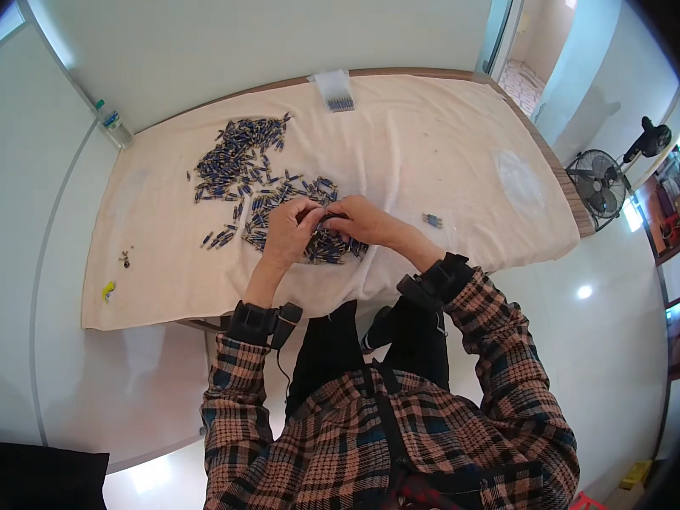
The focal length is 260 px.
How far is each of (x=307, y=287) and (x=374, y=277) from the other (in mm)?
114

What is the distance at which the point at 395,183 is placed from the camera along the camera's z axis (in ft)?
1.65

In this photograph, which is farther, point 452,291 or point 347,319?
point 347,319

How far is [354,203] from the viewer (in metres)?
0.37

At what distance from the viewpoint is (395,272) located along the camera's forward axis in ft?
1.44

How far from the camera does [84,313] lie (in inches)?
16.23

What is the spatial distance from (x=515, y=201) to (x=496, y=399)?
425 millimetres

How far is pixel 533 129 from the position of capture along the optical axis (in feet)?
1.96

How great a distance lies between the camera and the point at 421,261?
34.3 centimetres

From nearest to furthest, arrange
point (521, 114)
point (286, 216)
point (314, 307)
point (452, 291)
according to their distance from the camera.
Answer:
point (452, 291) < point (286, 216) < point (314, 307) < point (521, 114)

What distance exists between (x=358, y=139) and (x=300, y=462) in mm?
600

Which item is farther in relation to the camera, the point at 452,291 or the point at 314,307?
the point at 314,307

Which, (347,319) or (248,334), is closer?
(248,334)

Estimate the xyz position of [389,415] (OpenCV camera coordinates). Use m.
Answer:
(0.058, 0.176, 0.247)

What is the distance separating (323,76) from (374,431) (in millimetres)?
780

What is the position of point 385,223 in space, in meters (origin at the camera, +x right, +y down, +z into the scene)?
(0.062, -0.042, 0.348)

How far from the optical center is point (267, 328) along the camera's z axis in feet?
1.14

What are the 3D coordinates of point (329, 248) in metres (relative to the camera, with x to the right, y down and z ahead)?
(-0.018, -0.012, 0.449)

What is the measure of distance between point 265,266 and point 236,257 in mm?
132

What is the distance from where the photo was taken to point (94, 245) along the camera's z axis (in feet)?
1.60

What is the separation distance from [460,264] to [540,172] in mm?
472

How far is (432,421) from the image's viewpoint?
235 millimetres

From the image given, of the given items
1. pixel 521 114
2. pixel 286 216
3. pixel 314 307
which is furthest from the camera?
pixel 521 114
